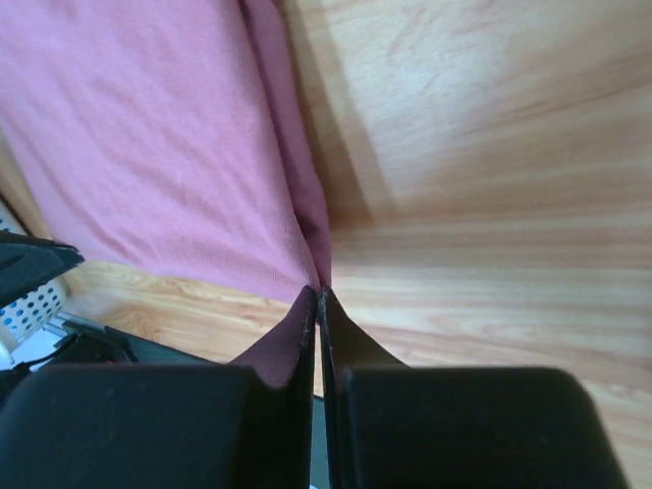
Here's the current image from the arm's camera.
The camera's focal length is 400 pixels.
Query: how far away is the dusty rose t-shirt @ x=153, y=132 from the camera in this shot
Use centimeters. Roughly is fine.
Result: 18
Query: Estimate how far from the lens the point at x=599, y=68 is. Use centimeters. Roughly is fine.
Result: 9
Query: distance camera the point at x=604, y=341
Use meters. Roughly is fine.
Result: 0.12
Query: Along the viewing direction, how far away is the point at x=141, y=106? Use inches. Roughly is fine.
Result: 7
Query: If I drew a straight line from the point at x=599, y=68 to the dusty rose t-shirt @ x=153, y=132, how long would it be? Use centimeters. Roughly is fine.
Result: 17
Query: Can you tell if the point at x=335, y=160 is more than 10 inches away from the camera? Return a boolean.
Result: False
